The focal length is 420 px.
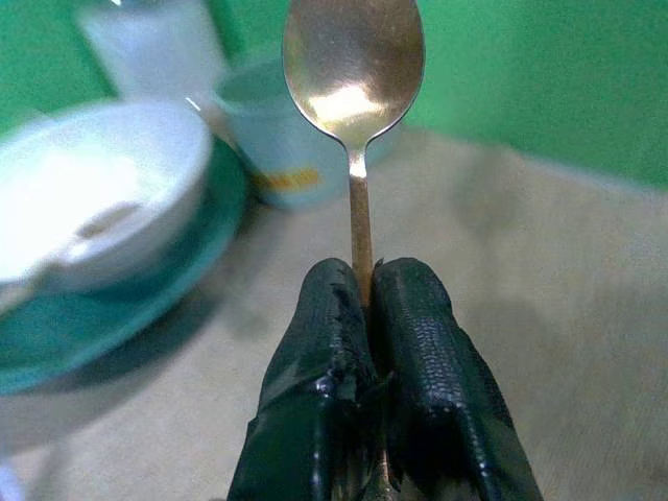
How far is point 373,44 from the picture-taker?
4.84 inches

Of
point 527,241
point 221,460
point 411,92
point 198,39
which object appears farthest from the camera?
point 198,39

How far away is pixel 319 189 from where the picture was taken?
0.278m

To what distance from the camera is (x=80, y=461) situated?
0.209 meters

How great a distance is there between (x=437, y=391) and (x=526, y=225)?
0.245 meters

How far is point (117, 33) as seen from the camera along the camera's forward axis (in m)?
0.345

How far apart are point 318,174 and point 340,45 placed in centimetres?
14.8

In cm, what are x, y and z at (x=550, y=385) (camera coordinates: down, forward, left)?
(6.6, 19.6, -10.1)

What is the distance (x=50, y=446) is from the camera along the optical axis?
0.217 meters

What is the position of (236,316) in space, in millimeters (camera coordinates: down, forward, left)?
(43, 254, 59)

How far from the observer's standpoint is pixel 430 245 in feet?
0.906

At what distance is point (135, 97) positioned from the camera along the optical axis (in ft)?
1.273

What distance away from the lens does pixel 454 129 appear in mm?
308

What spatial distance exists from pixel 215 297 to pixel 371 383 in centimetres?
21.8

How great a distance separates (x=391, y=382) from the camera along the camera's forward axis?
6.4 cm

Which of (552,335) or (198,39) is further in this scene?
(198,39)

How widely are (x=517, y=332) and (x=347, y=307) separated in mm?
177

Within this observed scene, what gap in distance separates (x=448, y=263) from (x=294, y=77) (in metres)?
0.171

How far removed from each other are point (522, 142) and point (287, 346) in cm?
26.5

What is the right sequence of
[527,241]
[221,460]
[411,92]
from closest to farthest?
[411,92] < [221,460] < [527,241]

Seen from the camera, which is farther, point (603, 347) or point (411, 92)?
point (603, 347)

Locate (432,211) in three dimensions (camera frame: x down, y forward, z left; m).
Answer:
(-0.024, 0.298, -0.069)

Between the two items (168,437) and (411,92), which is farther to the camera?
(168,437)
